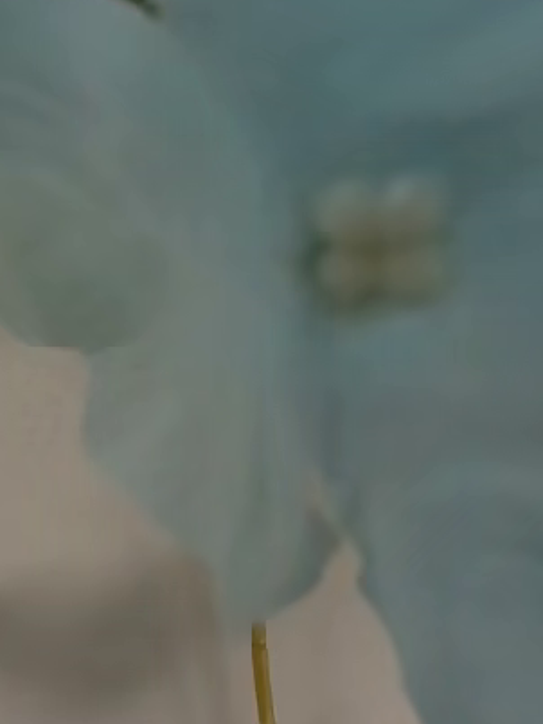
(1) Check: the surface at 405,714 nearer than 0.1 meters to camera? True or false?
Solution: false
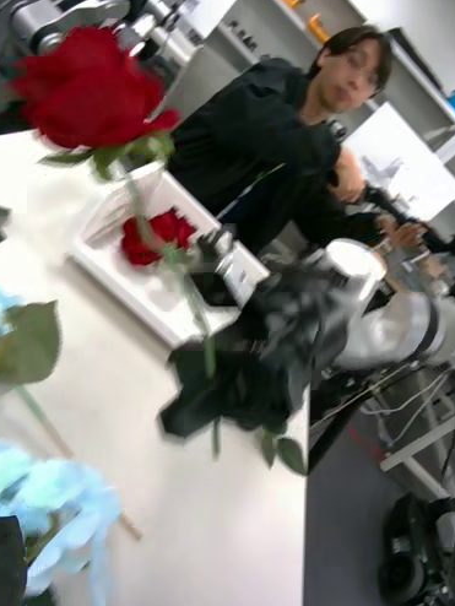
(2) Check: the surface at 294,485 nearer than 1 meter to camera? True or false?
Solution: true
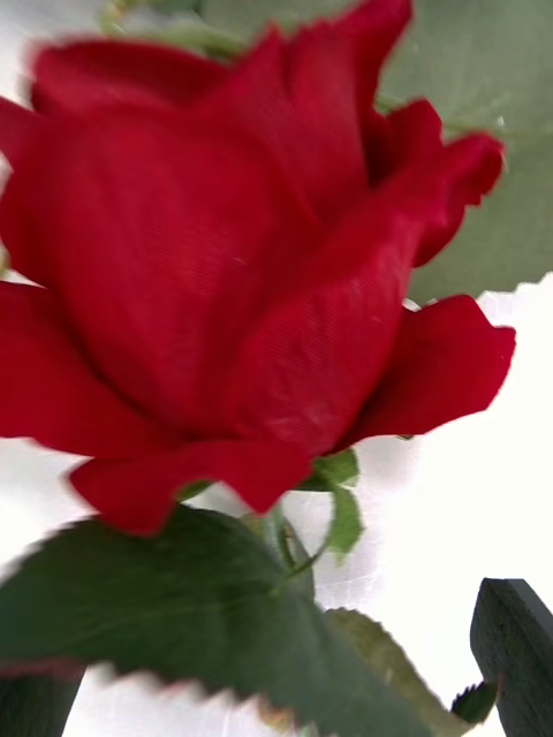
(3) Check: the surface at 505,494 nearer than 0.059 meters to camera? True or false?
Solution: false
